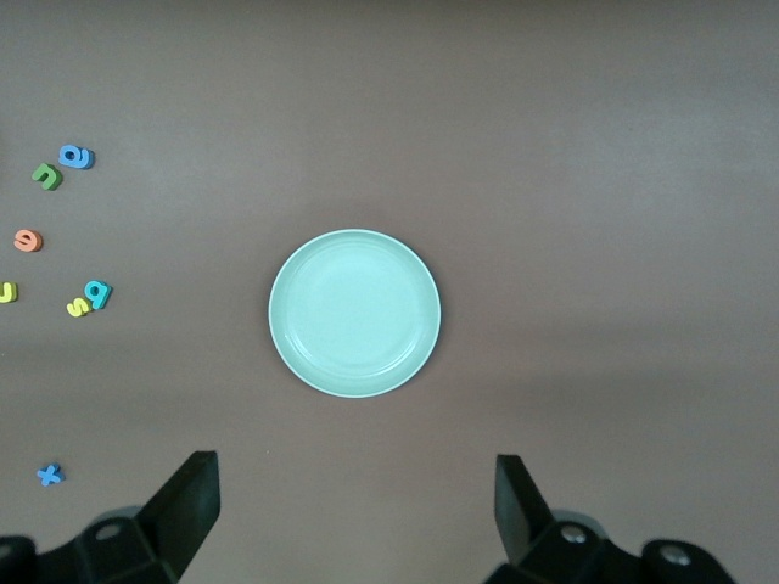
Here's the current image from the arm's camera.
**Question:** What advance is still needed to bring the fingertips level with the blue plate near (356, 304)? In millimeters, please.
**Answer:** Approx. 401 millimeters

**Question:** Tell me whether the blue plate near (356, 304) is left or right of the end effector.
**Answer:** Left

